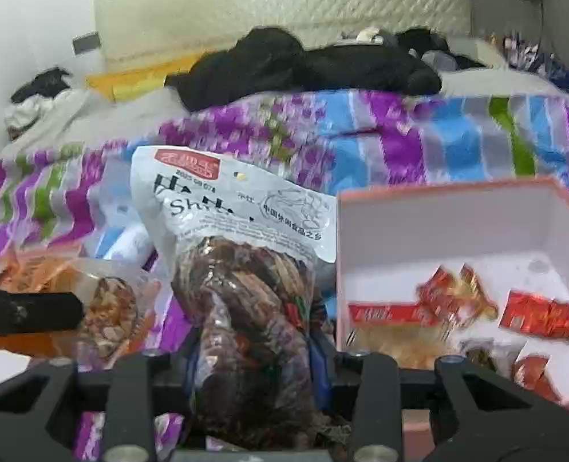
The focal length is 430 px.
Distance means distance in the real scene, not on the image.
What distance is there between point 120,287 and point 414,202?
0.408 meters

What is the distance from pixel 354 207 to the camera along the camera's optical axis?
0.531 meters

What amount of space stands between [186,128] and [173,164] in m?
0.670

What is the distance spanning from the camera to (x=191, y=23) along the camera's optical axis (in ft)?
5.945

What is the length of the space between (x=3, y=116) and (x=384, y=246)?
195.1 centimetres

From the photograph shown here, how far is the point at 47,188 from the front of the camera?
83.7 cm

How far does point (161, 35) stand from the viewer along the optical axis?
1.837 metres

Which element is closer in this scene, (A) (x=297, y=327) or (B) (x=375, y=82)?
(A) (x=297, y=327)

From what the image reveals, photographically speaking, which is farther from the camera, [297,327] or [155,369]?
[297,327]

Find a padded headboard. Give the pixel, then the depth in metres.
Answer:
(280, 6), 1.780 metres

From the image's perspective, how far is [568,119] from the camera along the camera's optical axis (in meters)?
0.724

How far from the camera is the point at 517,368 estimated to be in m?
0.353

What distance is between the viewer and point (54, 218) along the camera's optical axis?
81.3cm

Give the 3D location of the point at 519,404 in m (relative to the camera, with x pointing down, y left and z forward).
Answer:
(0.034, -0.047, 0.069)

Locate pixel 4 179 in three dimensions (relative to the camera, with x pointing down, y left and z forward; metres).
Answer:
(-0.142, 0.750, 0.957)

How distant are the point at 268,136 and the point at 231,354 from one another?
68.5cm

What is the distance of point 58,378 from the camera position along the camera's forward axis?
7.4cm

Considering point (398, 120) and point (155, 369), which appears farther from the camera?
point (398, 120)
